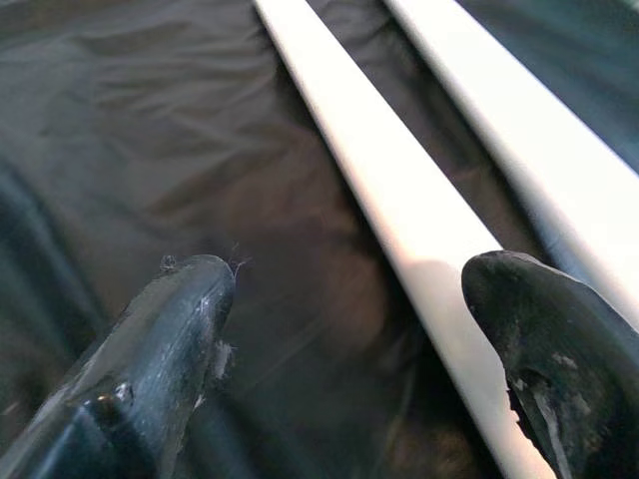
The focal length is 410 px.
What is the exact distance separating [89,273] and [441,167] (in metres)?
0.145

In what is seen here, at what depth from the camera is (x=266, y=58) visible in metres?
0.226

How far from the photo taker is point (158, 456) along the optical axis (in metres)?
0.064

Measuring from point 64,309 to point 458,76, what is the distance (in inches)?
7.33

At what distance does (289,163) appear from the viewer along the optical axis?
0.589 ft

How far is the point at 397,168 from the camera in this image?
148 mm

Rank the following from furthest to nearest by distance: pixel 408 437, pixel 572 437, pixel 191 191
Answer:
pixel 191 191 → pixel 408 437 → pixel 572 437

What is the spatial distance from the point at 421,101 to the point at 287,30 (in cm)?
8.7

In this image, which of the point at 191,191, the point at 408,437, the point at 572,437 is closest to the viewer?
the point at 572,437

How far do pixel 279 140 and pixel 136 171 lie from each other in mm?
66

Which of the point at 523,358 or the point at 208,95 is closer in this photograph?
the point at 523,358

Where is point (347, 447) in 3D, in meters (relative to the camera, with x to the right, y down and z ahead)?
(0.007, 0.058, 0.110)

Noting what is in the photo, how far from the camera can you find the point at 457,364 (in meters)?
0.108

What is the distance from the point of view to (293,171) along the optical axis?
17.6cm

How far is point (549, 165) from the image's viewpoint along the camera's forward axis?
14.3 cm

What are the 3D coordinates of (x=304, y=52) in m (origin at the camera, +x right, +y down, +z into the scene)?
(-0.008, -0.094, 0.208)

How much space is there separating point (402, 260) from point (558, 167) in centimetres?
6.8

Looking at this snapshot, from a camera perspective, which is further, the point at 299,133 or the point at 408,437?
the point at 299,133

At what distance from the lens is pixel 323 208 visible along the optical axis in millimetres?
161

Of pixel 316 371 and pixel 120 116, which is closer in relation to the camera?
pixel 316 371

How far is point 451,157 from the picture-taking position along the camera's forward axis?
173mm

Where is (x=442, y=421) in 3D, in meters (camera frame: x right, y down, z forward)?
(0.033, 0.051, 0.110)
